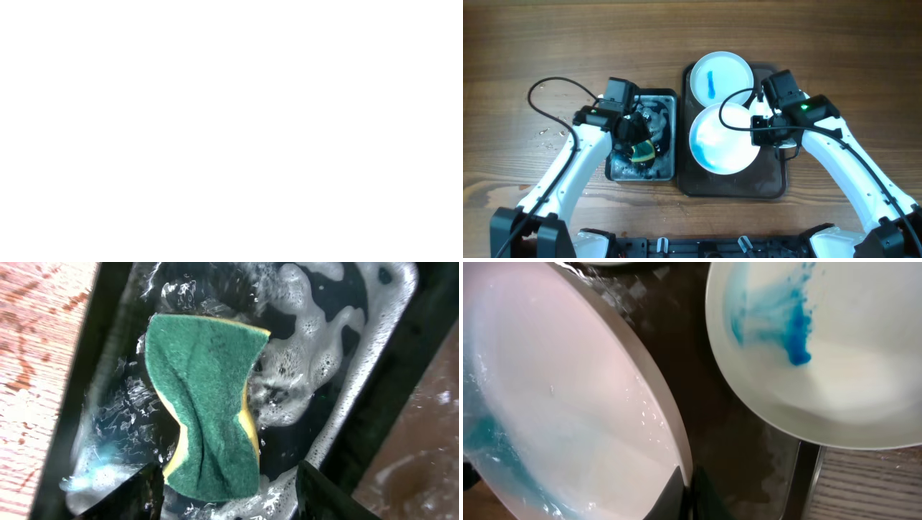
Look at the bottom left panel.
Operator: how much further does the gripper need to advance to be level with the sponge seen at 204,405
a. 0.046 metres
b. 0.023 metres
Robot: a.
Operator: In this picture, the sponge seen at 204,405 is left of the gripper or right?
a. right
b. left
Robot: b.
